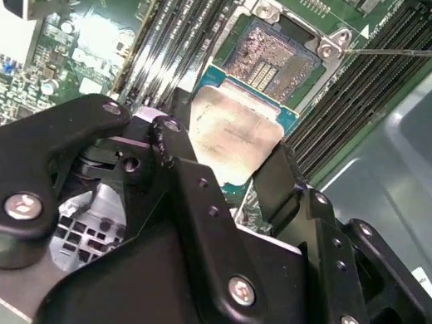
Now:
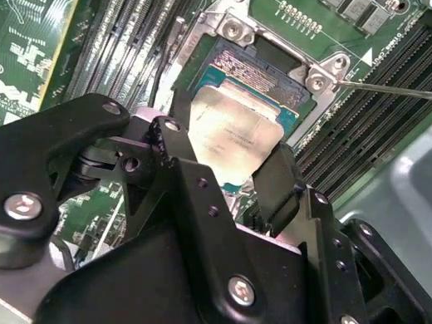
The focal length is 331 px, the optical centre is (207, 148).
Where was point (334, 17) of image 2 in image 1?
[339, 1]
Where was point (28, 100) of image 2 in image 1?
[102, 68]
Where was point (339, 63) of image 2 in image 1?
[343, 37]
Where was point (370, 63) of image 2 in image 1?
[367, 36]
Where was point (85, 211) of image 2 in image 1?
hidden
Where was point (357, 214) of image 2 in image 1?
[358, 161]
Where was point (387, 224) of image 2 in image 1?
[381, 163]
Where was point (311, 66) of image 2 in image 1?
[322, 38]
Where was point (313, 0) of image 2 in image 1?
out of view
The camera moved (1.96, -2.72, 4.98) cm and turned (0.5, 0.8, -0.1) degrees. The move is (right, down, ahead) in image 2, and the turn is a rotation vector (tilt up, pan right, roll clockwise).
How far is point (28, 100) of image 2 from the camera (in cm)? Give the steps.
In image 1: (102, 68)
Lens distortion: small
Without the rotation = (102, 68) rotated by (-0.5, -0.8, 0.1) degrees = (97, 71)
Parallax in x = 97 - 28 = 69 px
Pixels from centre = 97 - 207 = -110 px
Depth = (focal length * move right - pixels from centre * move ahead) / parallax = (331 * 1.96 - (-110) * 4.98) / 69 = (648.76 - (-547.8)) / 69 = 1196.56 / 69 = 17.3 cm
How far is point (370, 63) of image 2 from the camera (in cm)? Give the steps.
In image 1: (367, 36)
Lens distortion: small
Without the rotation = (367, 36) rotated by (-0.5, -0.8, 0.1) degrees = (361, 40)
Parallax in y = 40 - 63 = -23 px
Pixels from centre = 40 - 148 = -108 px
Depth = (focal length * move down - pixels from centre * move ahead) / parallax = (331 * (-2.72) - (-108) * 4.98) / (-23) = (-900.32 - (-537.84)) / (-23) = -362.48 / (-23) = 15.8 cm
